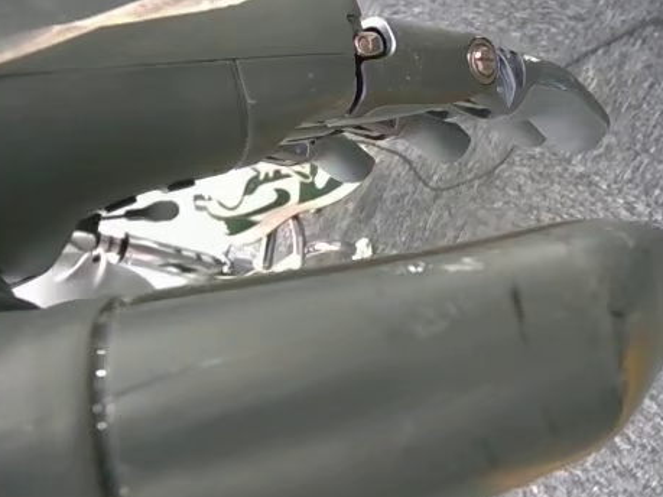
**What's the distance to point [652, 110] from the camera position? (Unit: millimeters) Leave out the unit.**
746

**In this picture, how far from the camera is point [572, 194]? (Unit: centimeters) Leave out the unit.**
80.2

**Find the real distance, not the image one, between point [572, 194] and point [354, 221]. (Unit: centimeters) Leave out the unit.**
47.3

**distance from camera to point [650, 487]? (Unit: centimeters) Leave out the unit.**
59.1

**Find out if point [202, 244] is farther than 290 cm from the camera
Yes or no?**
No

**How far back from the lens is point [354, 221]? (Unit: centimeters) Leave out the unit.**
118.6

